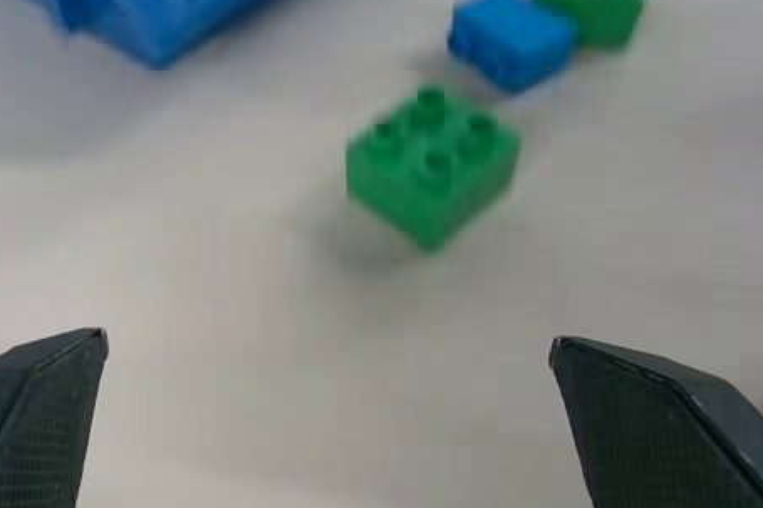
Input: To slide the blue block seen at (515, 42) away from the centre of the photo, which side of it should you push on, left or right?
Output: Left
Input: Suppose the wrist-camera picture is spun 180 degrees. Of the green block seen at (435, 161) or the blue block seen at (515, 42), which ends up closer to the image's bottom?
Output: The blue block
